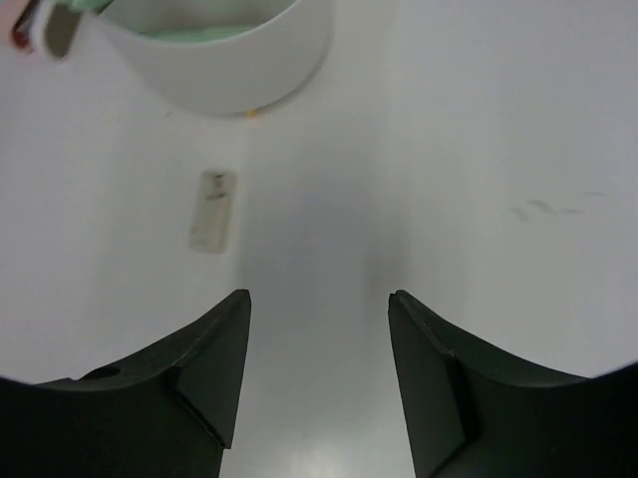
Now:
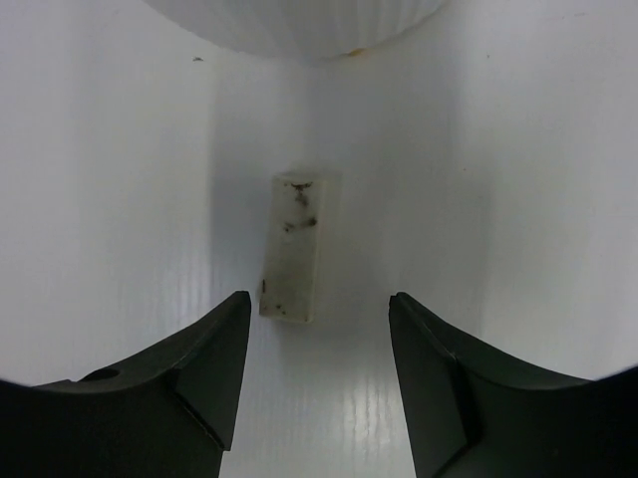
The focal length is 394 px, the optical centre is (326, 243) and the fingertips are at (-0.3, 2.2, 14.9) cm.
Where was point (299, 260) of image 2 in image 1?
[214, 216]
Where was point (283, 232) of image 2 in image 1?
[205, 201]
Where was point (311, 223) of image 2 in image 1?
[224, 196]
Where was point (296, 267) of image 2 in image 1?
[212, 219]
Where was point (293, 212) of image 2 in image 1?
[213, 189]
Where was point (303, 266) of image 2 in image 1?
[217, 218]
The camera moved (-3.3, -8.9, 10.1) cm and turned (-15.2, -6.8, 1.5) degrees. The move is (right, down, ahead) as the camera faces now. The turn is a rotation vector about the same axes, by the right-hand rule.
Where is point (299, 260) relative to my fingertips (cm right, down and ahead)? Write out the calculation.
In image 1: (214, 216)
Lens distortion: small
Corrected for the turn = (214, 216) rotated by (15.2, 6.8, -1.5) degrees = (257, 111)
Parallax in y = 111 - 260 = -149 px
Pixels from centre = 111 - 243 = -132 px
Depth = (focal length × move down - pixels from centre × move ahead) / parallax = (394 × (-8.9) - (-132) × 10.1) / (-149) = (-3506.6 - (-1333.2)) / (-149) = -2173.4 / (-149) = 14.6 cm
Right of the camera = (x - centre x) × depth / focal length = (299 - 326) × 14.6 / 394 = -1.0 cm
Down from the camera = (y - centre y) × depth / focal length = (260 - 243) × 14.6 / 394 = 0.6 cm
Offset = (right, down, depth) - fingertips = (-1.0, 0.6, 14.6) - (-0.3, 2.2, 14.9) = (-0.7, -1.6, -0.3) cm
Would the fingertips close on that exact spot? maybe
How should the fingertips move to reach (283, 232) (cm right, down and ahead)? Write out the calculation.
In image 1: (205, 201)
Lens distortion: small
Corrected for the turn = (205, 201) rotated by (15.2, 6.8, -1.5) degrees = (246, 95)
Parallax in y = 95 - 232 = -137 px
Pixels from centre = 95 - 243 = -148 px
Depth = (focal length × move down - pixels from centre × move ahead) / parallax = (394 × (-8.9) - (-148) × 10.1) / (-137) = (-3506.6 - (-1494.8)) / (-137) = -2011.8 / (-137) = 14.7 cm
Right of the camera = (x - centre x) × depth / focal length = (283 - 326) × 14.7 / 394 = -1.6 cm
Down from the camera = (y - centre y) × depth / focal length = (232 - 243) × 14.7 / 394 = -0.4 cm
Offset = (right, down, depth) - fingertips = (-1.6, -0.4, 14.7) - (-0.3, 2.2, 14.9) = (-1.3, -2.6, -0.2) cm
Would the fingertips close on that exact spot? no
